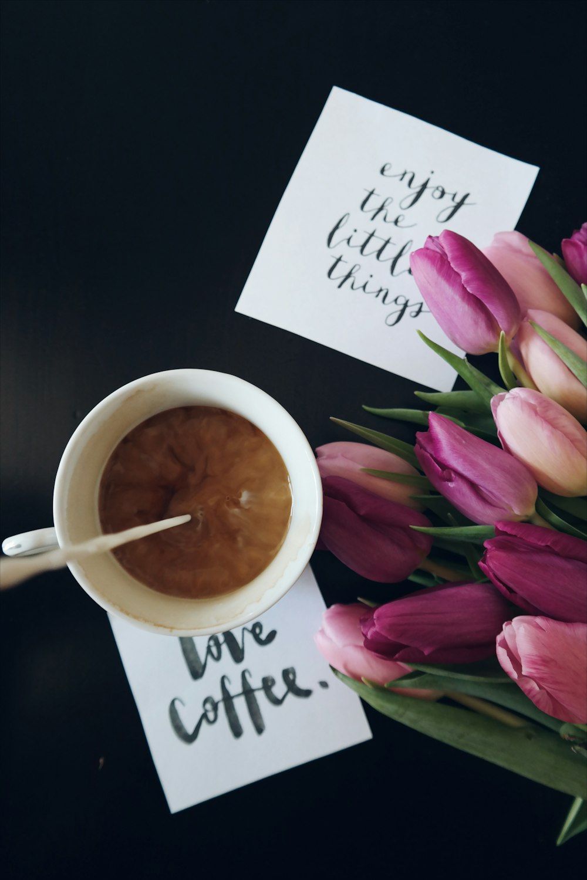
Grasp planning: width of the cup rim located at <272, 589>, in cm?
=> 9.4 centimeters.
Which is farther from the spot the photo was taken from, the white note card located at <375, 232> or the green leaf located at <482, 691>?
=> The white note card.
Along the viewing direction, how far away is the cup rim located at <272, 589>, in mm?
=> 294 millimeters.
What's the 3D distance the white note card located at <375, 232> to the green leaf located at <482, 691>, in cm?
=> 20.5 centimeters.
